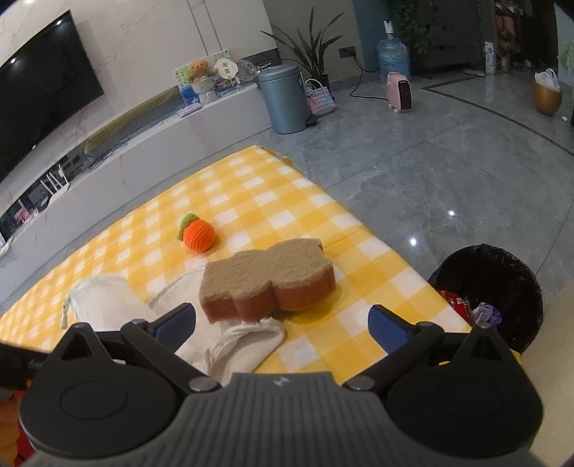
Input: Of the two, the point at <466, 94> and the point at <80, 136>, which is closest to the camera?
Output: the point at <80, 136>
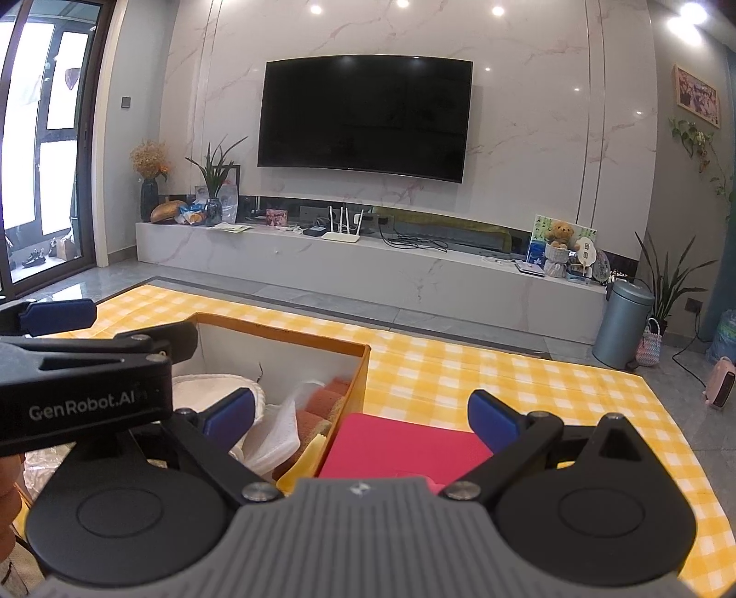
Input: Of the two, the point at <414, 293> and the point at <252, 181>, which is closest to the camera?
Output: the point at <414, 293>
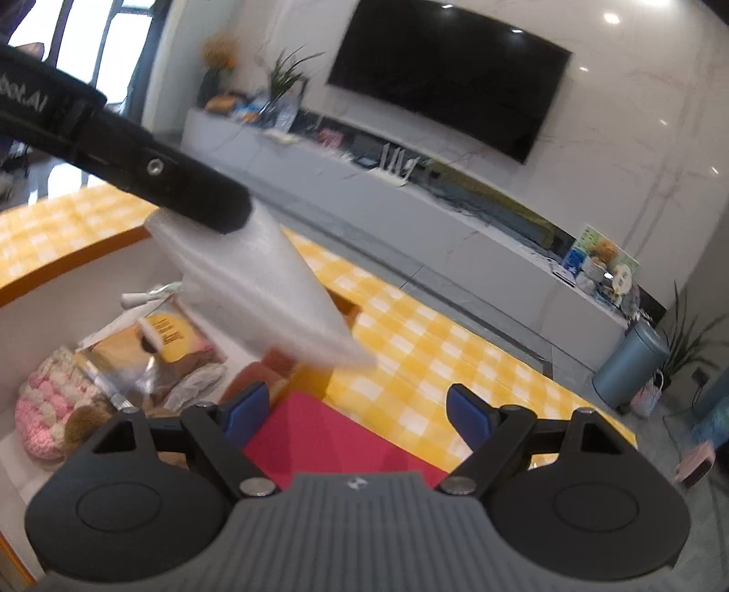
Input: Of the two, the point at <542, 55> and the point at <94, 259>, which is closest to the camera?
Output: the point at <94, 259>
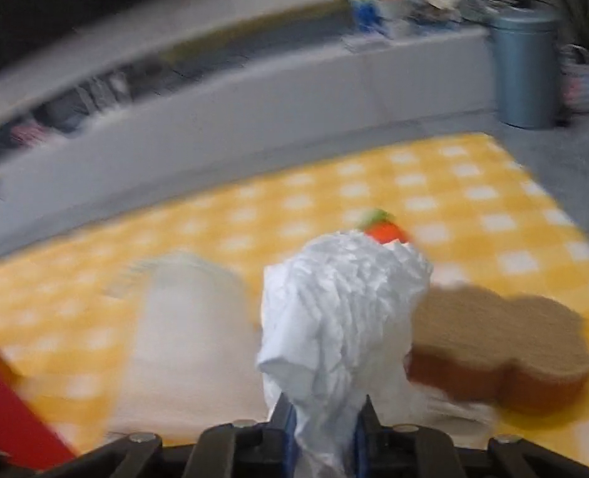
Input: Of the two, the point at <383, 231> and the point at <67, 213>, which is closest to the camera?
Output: the point at <383, 231>
